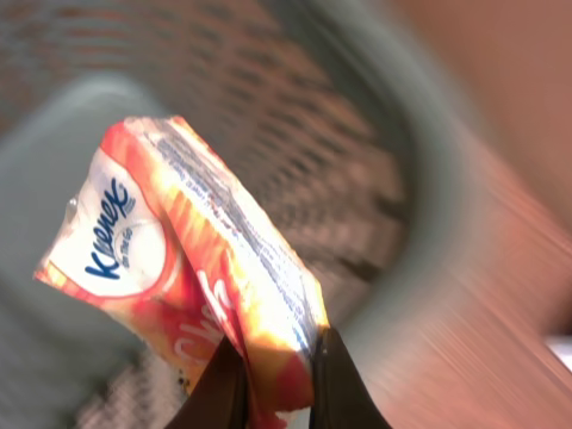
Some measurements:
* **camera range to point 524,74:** 441mm
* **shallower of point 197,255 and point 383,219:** point 197,255
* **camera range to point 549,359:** 538mm
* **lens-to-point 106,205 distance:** 89mm
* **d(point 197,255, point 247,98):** 397mm
